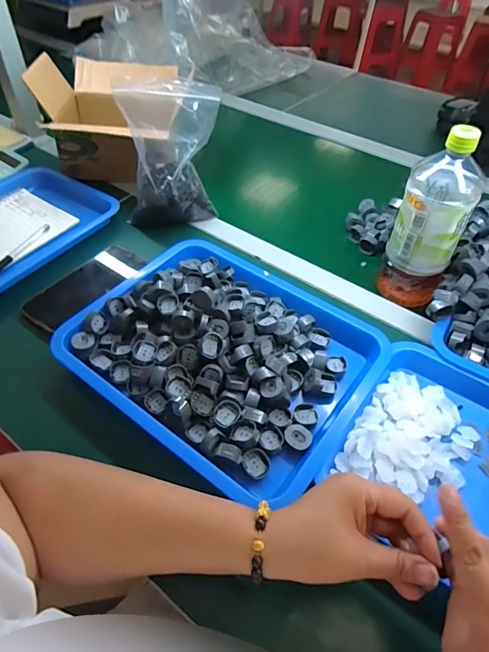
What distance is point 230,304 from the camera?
504 millimetres

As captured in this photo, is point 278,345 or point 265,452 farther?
point 278,345

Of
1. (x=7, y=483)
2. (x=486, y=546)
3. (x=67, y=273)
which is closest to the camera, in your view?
(x=486, y=546)

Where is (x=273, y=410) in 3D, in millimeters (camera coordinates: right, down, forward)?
(31, 91, 448)

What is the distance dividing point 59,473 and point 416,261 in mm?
456

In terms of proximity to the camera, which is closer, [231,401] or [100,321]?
[231,401]

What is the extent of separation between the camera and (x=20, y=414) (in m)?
0.49

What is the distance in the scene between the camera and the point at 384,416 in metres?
0.43

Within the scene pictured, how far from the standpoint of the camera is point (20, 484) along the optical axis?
1.085ft

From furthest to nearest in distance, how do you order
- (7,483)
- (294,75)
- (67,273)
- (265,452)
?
(294,75), (67,273), (265,452), (7,483)

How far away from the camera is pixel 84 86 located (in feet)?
2.52

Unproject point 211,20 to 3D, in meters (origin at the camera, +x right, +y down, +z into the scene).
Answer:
(-0.078, -0.712, 0.972)

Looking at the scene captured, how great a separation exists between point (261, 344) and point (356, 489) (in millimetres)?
201

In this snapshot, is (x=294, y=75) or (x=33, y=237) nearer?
(x=33, y=237)

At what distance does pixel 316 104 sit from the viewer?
1.05 meters

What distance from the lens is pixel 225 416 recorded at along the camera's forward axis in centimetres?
43.0

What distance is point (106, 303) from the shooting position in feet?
1.67

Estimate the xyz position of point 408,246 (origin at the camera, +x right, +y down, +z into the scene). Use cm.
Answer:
(20.4, -9.9, 51.8)

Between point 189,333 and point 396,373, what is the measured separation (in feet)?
0.80

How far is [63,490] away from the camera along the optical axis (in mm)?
329

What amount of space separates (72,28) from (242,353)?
119.8 centimetres

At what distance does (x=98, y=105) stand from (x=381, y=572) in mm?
859

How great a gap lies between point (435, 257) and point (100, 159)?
0.56 m
